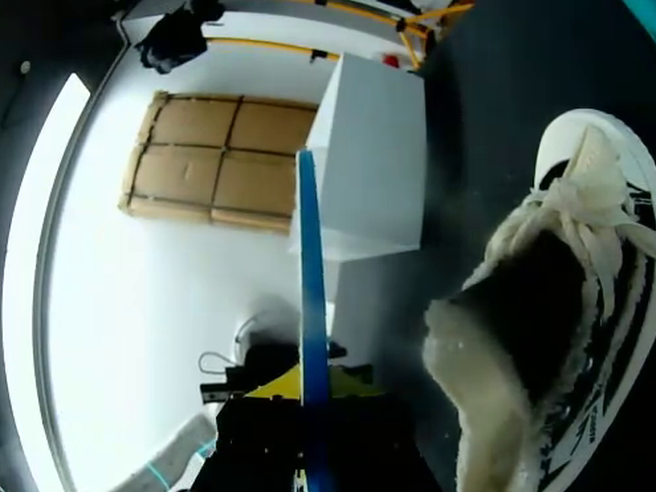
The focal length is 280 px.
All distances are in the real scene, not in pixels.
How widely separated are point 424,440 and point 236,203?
1.367m

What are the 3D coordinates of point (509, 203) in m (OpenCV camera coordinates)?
(0.159, -0.040, 0.208)

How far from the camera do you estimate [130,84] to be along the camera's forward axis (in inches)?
57.89

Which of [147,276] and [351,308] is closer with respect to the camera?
[351,308]

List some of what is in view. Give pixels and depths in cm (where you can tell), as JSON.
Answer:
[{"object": "insole", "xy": [312, 287], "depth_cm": 9.1}, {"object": "shoe", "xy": [544, 353]}]

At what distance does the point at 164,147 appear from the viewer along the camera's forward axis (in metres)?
1.367

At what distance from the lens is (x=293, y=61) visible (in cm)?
170.3

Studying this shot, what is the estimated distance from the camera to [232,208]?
139.2 centimetres

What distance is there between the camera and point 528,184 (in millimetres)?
188

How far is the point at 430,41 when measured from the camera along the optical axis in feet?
5.308

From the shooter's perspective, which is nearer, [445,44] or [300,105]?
[445,44]

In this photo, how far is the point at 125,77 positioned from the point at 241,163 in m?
1.428

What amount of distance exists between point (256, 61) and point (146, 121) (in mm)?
870

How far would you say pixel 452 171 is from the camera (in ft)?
0.999

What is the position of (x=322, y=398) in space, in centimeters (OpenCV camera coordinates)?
(-0.1, 4.6, 7.6)

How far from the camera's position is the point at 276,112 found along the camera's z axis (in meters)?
1.508

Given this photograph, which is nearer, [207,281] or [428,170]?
[428,170]

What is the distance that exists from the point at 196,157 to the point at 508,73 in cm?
153.2
